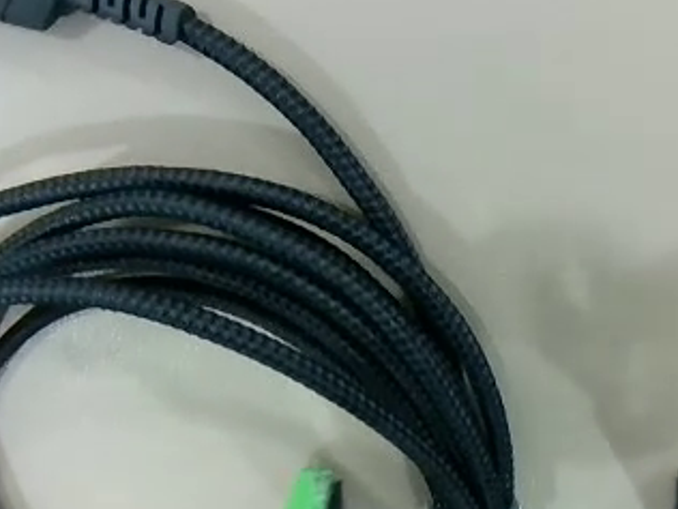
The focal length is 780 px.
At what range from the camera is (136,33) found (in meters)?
0.129

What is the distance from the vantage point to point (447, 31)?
11.9cm

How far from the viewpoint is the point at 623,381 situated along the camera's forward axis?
13.1 centimetres

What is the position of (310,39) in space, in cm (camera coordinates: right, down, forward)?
(-0.5, -3.5, 12.4)

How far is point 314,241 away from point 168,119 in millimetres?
35

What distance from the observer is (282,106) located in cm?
12.2

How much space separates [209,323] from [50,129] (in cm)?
5.0

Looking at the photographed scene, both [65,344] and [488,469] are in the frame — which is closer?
[488,469]

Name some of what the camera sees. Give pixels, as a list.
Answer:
- coiled black braided cable (215,282)

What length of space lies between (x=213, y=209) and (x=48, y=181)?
30mm

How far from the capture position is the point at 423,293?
0.124m

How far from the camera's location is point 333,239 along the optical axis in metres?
0.131

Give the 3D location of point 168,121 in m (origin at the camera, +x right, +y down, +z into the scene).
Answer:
(-0.030, -0.023, 0.133)

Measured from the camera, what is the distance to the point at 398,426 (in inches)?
4.91

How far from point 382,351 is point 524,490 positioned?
0.148ft

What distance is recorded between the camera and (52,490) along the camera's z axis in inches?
6.60

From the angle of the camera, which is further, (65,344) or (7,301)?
(65,344)
